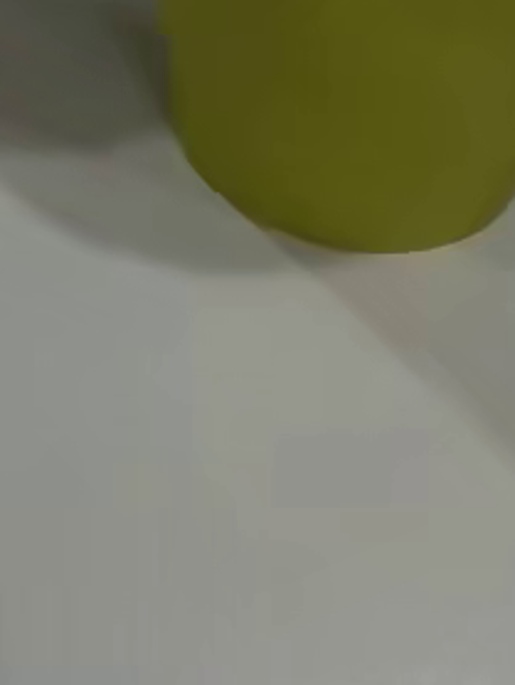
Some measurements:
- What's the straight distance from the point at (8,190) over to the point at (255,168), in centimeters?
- around 9.4 cm
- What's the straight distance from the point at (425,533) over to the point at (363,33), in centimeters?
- around 15.4 cm
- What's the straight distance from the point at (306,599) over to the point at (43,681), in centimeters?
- around 8.0 cm
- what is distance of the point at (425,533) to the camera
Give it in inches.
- around 12.1 in
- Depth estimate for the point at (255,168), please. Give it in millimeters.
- around 354 mm
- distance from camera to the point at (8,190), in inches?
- around 14.3 in
